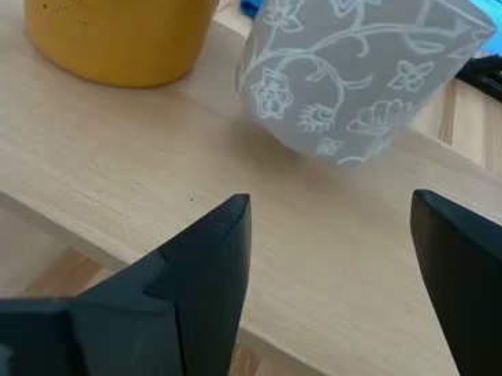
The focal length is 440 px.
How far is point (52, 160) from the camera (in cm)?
20.0
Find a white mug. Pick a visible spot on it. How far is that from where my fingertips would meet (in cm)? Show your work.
Where the fingertips would meet: pixel (329, 212), depth ≈ 11.0 cm
White mug: pixel (350, 51), depth ≈ 17.7 cm
Forward = object depth - fingertip depth = 17.7 - 11.0 = 6.7 cm
Right of the fingertips ≈ 1.5 cm
Down from the fingertips ≈ -5.2 cm
Distance = √(forward² + right² + down²) = √(6.7² + 1.5² + (-5.2)²) = 8.6 cm
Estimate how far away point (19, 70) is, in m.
0.231
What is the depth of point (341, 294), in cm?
20.8
